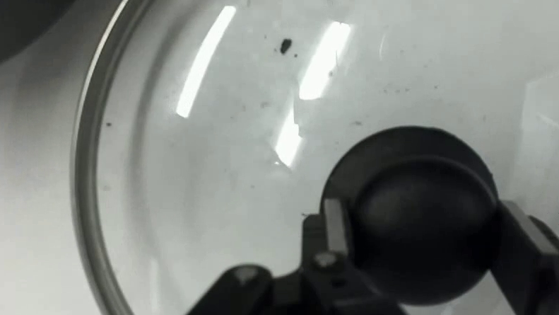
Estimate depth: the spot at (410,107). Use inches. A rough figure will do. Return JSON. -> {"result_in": 9}
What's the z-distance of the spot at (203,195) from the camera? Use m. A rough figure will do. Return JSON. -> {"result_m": 0.25}
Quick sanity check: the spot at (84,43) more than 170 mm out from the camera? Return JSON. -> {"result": true}
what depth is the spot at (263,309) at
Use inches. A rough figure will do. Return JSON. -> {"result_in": 4}
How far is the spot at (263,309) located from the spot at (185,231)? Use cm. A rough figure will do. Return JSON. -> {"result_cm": 15}
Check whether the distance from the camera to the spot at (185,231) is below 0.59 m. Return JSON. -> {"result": true}
